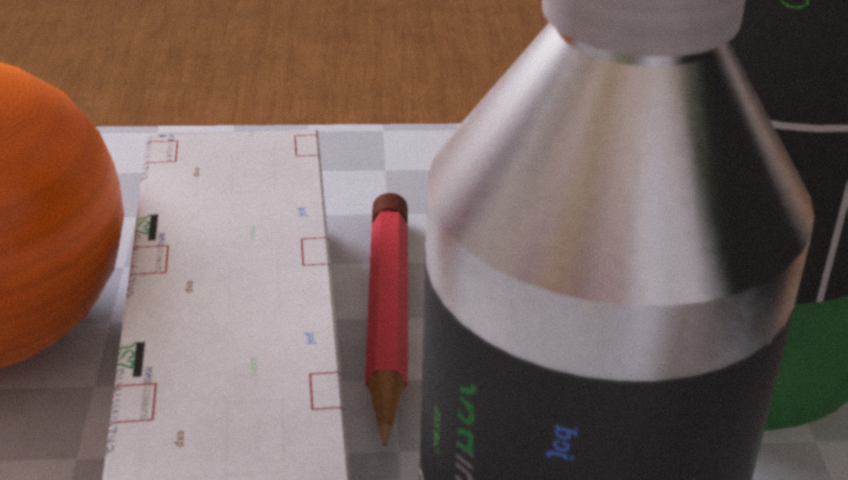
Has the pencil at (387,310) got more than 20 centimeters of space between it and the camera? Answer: yep
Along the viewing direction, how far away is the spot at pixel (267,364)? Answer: 27 centimeters
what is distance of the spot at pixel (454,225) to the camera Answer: 19 centimeters
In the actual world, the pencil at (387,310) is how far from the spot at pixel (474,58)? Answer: 161 centimeters
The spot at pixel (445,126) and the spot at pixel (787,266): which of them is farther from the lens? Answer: the spot at pixel (445,126)
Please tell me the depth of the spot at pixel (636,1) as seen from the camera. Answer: 17 centimeters
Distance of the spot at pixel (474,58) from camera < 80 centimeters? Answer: nope
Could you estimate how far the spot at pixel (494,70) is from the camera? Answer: 188 centimeters
